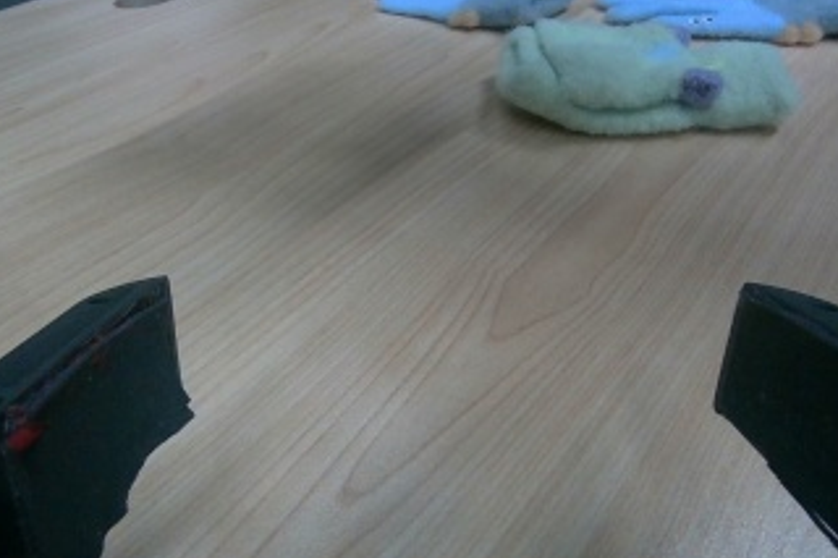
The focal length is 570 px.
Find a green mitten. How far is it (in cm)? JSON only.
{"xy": [614, 79], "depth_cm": 22.2}
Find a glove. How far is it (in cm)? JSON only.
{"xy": [745, 6], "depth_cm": 30.0}
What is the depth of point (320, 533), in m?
0.125
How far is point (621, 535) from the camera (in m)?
0.120
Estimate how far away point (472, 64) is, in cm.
29.3
